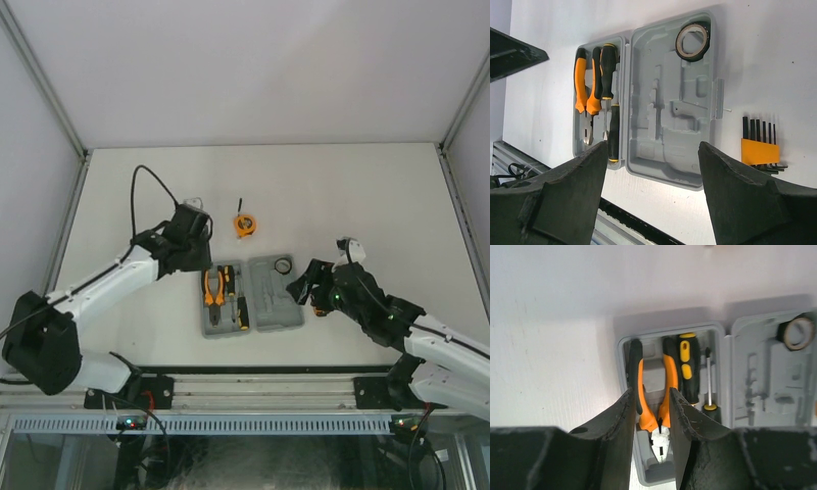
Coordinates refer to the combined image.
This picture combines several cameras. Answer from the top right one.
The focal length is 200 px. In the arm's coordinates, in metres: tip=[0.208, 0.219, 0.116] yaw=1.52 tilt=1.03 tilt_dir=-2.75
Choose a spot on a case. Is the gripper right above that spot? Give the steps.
Case: at (664, 102)
Going straight down, the gripper lands at: (701, 136)
Gap right in the picture ≈ -0.054 m
Gap up in the picture ≈ 0.042 m
Picture right, in the arm's axes = (cos(yaw), sin(yaw)) = (cos(1.52), sin(1.52)) = (0.051, 0.999)
Picture up, in the arm's axes = (-sin(yaw), cos(yaw)) = (-0.999, 0.051)
Move = gap right · picture right + gap up · picture up = -0.054 · (0.051, 0.999) + 0.042 · (-0.999, 0.051) = (-0.045, -0.052) m
Target = tip + move = (0.208, 0.219) + (-0.045, -0.052) = (0.163, 0.167) m
Length of the move = √((-0.045)² + (-0.052)²) = 0.069 m
Lined up (within 0.02 m)? 0.069 ≥ 0.02, so no
